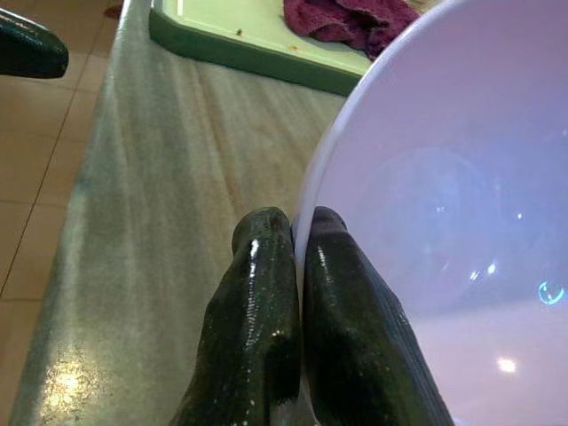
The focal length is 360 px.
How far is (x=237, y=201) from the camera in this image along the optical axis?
19.8cm

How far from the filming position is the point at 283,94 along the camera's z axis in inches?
11.50

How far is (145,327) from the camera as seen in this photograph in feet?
0.46

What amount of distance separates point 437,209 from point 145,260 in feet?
0.40

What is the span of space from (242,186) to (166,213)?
0.156 feet

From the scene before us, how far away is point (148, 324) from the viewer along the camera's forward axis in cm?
14.1

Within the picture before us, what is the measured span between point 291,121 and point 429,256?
0.554 feet

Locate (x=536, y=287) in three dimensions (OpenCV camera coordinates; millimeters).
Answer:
(99, 31, 140)

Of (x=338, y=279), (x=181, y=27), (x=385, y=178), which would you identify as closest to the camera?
(x=338, y=279)

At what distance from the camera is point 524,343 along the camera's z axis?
0.14m

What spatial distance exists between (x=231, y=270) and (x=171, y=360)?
8.6cm

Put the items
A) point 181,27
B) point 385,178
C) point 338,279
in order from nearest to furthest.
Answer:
point 338,279, point 385,178, point 181,27

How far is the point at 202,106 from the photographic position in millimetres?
246

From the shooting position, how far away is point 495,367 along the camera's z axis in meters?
0.13

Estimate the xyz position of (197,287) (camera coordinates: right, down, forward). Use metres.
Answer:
(-0.038, 0.035, 0.157)

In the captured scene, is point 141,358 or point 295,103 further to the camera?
point 295,103

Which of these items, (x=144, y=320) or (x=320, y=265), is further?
(x=144, y=320)

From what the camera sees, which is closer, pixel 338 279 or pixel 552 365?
pixel 338 279

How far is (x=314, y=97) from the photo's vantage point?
305mm

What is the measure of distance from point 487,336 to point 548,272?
0.04 metres

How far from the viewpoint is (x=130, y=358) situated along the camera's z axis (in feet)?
0.43

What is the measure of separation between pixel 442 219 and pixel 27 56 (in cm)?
16.7

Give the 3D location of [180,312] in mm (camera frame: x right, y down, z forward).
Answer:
(-42, 43, 148)
